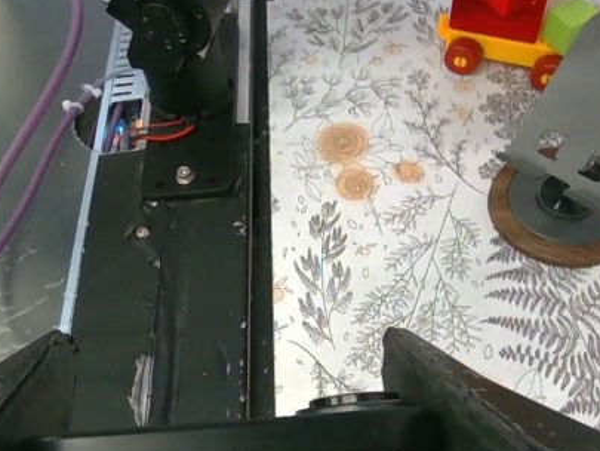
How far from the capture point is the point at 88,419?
38.1 centimetres

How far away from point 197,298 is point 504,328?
0.194 m

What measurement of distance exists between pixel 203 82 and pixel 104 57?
15.0 centimetres

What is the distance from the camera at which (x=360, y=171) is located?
1.566ft

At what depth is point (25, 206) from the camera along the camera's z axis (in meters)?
0.478

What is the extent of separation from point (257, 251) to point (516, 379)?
0.186m

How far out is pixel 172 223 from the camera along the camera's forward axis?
461 mm

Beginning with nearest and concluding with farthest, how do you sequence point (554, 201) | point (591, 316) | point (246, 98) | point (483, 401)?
point (483, 401) < point (591, 316) < point (554, 201) < point (246, 98)

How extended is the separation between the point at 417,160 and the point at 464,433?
391mm

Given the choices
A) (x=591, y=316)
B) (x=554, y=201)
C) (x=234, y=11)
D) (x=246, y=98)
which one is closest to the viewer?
(x=591, y=316)

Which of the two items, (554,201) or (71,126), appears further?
(71,126)

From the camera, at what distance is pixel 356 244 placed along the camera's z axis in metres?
0.442

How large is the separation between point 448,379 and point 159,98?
0.423 metres

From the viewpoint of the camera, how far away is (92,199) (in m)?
0.480

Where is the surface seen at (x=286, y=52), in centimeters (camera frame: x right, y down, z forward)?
(-1.3, -14.6, 55.6)

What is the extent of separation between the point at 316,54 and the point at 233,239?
0.635 ft

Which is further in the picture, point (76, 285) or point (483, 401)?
point (76, 285)

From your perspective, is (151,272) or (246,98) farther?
(246,98)

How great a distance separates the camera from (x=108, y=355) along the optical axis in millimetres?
405

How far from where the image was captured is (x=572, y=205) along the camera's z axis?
0.430 metres

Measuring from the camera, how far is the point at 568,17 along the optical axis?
0.465 m

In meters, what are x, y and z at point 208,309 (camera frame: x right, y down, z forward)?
(-0.062, 0.056, 0.420)

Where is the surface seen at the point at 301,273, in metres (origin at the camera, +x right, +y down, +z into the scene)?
(0.000, 0.033, 0.432)
